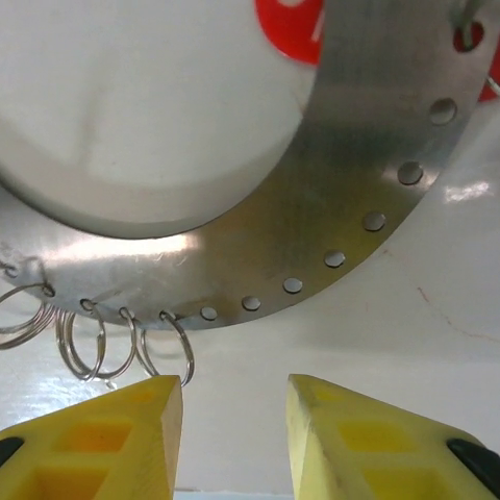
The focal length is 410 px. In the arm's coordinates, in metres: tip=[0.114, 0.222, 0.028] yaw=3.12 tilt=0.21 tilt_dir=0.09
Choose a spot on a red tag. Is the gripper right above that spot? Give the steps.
Red tag: pixel (292, 23)
Spot straight below the gripper: (248, 346)
Offset right in the image ≈ 0.006 m
Offset up in the image ≈ 0.076 m
Image right, in the arm's axes = (cos(yaw), sin(yaw)) = (cos(3.12), sin(3.12)) = (-1.000, 0.022)
Image up, in the arm's axes = (-sin(yaw), cos(yaw)) = (-0.022, -1.000)
Move = offset right × image right + offset up × image up = 0.006 × (-1.000, 0.022) + 0.076 × (-0.022, -1.000) = (-0.008, -0.076) m
Target = tip + move = (0.114, 0.222) + (-0.008, -0.076) = (0.106, 0.146) m
Length of the move = √((-0.008)² + (-0.076)²) = 0.076 m
Lined up (within 0.02 m)? 0.076 ≥ 0.02, so no
